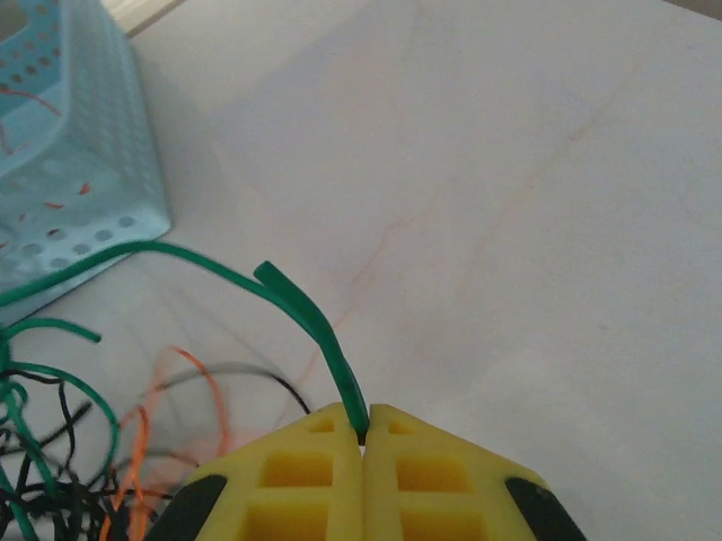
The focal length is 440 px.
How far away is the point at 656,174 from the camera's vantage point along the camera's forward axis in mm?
176

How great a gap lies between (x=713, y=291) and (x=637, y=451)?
61mm

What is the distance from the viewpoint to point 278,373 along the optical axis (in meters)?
0.19

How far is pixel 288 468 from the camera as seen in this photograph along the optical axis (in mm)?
72

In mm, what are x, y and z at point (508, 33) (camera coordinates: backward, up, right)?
(-245, 132, 83)

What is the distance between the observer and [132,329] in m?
0.23

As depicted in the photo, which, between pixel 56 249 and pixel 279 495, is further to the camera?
pixel 56 249

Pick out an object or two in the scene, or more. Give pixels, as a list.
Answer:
- green cable (322, 327)

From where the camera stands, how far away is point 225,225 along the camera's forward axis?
245 millimetres

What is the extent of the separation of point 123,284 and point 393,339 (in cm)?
16.4

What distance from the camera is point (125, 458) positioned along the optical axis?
7.61 inches

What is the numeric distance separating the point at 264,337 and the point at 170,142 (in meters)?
0.18

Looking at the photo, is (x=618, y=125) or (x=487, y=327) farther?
(x=618, y=125)

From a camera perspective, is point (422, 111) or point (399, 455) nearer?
point (399, 455)

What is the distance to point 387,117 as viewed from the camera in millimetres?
244

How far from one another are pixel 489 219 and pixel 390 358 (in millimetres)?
74

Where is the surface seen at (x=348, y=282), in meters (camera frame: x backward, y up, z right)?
(-0.199, -0.005, -0.005)

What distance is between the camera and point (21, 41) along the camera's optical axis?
37.9 centimetres
